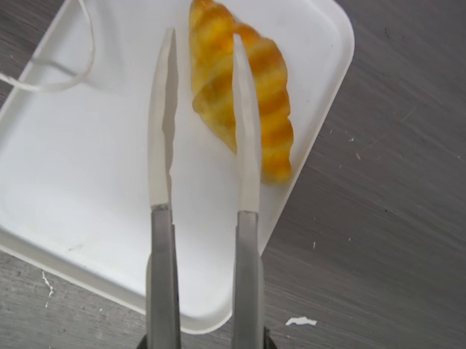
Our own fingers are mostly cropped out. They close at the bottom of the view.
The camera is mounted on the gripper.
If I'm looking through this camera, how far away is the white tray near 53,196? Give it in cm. around 19.9cm
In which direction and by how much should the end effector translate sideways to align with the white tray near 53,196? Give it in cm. left: 11.4cm
